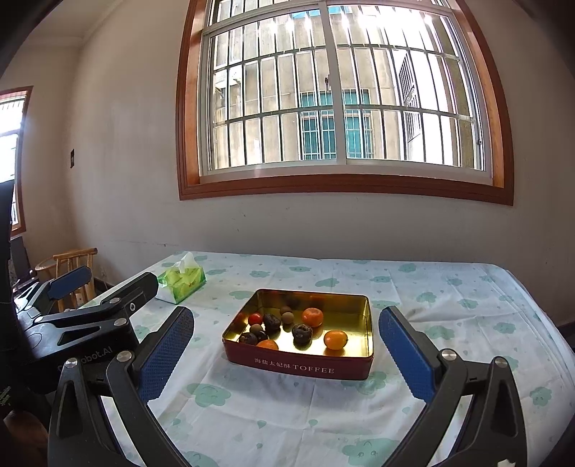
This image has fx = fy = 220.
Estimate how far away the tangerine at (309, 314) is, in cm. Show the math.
True size ≈ 4.3 cm
Endpoints: (302, 311), (322, 322)
Size in pixels = √((322 − 302)² + (322 − 311)²) = 23 px
Depth = focal length × true size / size in pixels = 220 × 4.3 / 23 = 41.1 cm
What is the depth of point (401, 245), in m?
0.755
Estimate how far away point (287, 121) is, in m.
0.962
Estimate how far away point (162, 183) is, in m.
1.023
